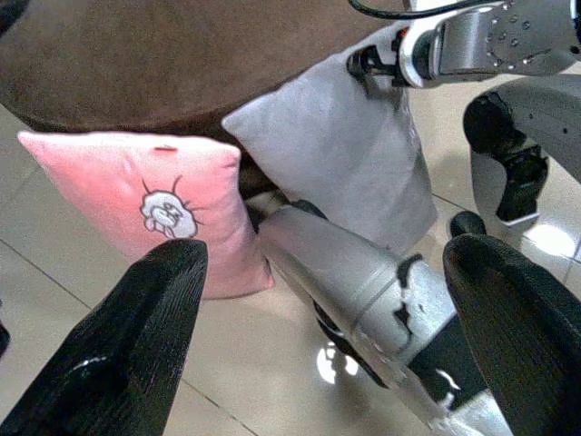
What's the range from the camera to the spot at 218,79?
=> around 44.3 cm
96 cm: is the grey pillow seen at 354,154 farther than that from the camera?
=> no
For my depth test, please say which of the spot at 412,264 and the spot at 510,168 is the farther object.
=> the spot at 510,168
